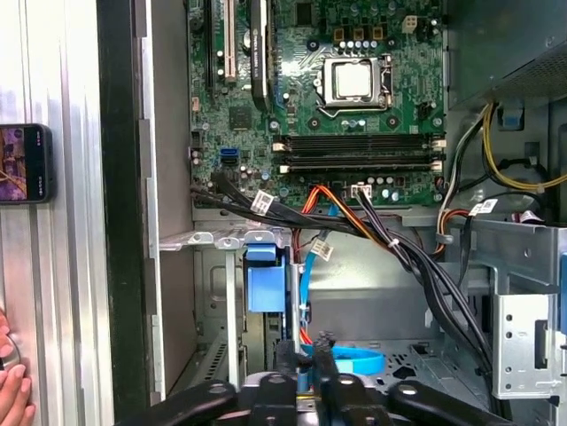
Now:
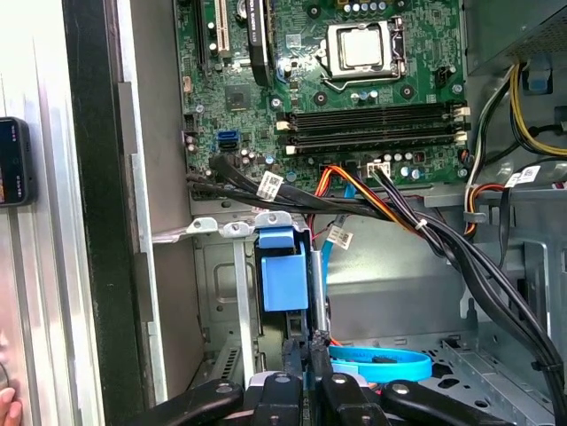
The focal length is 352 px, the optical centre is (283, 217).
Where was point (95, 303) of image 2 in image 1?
[111, 297]
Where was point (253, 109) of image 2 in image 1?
[253, 130]
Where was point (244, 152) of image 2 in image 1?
[242, 168]
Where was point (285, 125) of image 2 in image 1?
[281, 147]
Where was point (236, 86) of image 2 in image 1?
[239, 108]
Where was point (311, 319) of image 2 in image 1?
[287, 321]
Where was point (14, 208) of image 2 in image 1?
[34, 204]
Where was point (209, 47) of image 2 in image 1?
[217, 72]
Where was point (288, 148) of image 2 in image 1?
[281, 168]
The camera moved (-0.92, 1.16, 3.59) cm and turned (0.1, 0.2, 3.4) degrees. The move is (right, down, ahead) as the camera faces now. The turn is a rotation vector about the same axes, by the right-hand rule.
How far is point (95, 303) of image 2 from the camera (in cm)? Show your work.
Same point in image 1: (111, 297)
Lens distortion: small
Without the rotation = (111, 297) rotated by (-0.1, -0.2, -3.4) degrees = (114, 308)
Parallax in x = 114 - 95 = 19 px
Pixels from centre = 114 - 283 = -169 px
Depth = (focal length * move right - pixels from centre * move ahead) / parallax = (352 * (-0.92) - (-169) * 3.59) / 19 = (-323.84 - (-606.71)) / 19 = 282.87 / 19 = 14.9 cm
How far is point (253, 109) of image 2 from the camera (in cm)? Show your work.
Same point in image 1: (253, 130)
Lens distortion: small
Without the rotation = (253, 130) rotated by (-0.1, -0.2, -3.4) degrees = (247, 133)
Parallax in y = 133 - 109 = 24 px
Pixels from centre = 133 - 217 = -84 px
Depth = (focal length * move down - pixels from centre * move ahead) / parallax = (352 * 1.16 - (-84) * 3.59) / 24 = (408.32 - (-301.56)) / 24 = 709.88 / 24 = 29.6 cm
